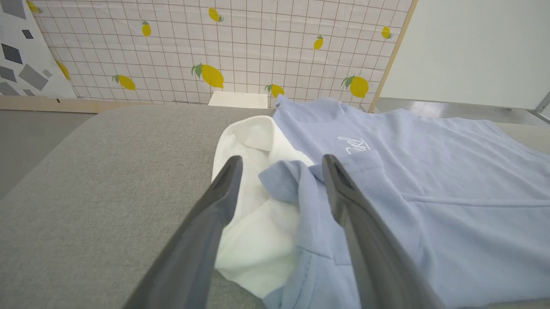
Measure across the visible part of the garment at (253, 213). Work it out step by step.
Physical span ≈ 15.9 cm
Endpoints: (242, 286), (270, 117)
Span in the image = √((270 − 242)² + (286 − 117)²) = 171 px
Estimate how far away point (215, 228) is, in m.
0.074
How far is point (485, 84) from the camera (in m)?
1.049
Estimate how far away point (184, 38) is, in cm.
71.9
